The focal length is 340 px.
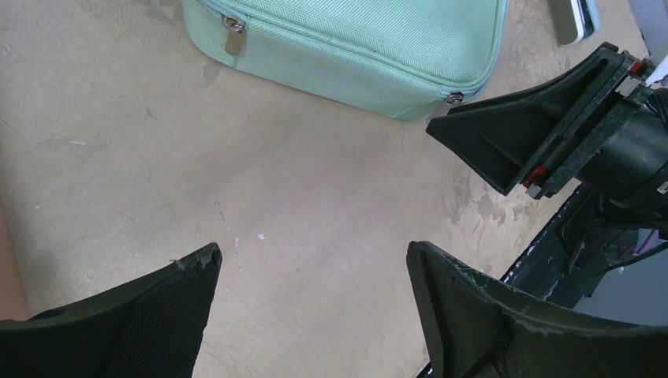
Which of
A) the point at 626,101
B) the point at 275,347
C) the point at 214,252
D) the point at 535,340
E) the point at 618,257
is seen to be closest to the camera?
the point at 535,340

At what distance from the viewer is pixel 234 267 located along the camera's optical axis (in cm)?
29.5

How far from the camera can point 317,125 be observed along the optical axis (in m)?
0.323

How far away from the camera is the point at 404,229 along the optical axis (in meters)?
0.358

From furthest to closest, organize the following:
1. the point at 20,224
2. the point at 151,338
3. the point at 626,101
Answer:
the point at 20,224, the point at 626,101, the point at 151,338

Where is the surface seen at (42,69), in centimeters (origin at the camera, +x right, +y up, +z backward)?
(-21.1, 8.7, -24.8)

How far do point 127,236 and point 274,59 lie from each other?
0.589 feet

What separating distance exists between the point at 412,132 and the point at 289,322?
0.227 metres

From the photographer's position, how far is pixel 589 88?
187 millimetres

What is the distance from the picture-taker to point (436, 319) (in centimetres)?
12.5

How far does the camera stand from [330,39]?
23.1 centimetres

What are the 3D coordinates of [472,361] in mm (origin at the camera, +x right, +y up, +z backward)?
(40, -49, -95)

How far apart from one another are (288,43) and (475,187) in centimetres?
27.3

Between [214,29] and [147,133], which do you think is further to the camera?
[147,133]

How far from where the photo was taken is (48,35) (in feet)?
0.817

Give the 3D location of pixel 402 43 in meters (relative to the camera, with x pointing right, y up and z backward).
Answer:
(0.051, 0.108, -0.250)

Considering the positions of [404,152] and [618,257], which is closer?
[404,152]

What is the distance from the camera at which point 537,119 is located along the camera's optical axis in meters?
0.214

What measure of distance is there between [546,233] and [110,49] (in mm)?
505

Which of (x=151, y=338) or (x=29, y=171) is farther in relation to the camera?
(x=29, y=171)

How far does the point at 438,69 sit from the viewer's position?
0.857ft

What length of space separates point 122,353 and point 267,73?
0.817 ft
